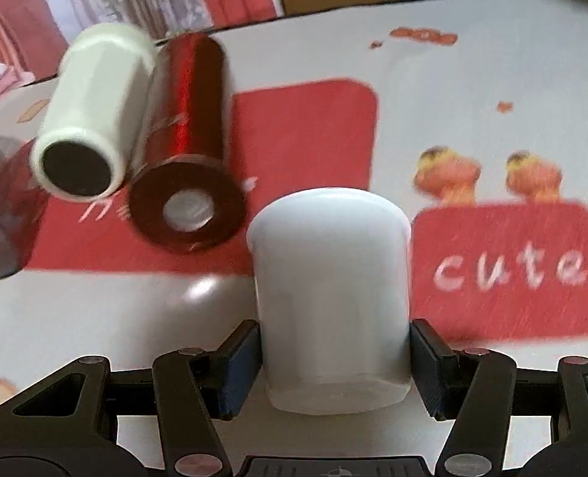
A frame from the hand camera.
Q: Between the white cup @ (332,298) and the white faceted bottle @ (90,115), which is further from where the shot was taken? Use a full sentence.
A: Of the pair the white faceted bottle @ (90,115) and the white cup @ (332,298), the one farther out is the white faceted bottle.
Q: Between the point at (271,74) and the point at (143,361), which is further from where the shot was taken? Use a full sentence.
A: Of the pair the point at (143,361) and the point at (271,74), the one farther out is the point at (271,74).
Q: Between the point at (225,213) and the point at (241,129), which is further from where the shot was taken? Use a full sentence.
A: Of the pair the point at (241,129) and the point at (225,213), the one farther out is the point at (241,129).
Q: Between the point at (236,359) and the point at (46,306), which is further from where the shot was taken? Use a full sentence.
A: Of the pair the point at (46,306) and the point at (236,359), the one farther out is the point at (46,306).
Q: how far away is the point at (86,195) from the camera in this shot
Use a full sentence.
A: The distance from the camera to the point at (86,195) is 311 mm.
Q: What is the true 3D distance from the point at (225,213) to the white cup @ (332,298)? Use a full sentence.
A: A straight line from the point at (225,213) to the white cup @ (332,298) would be 123 mm long.
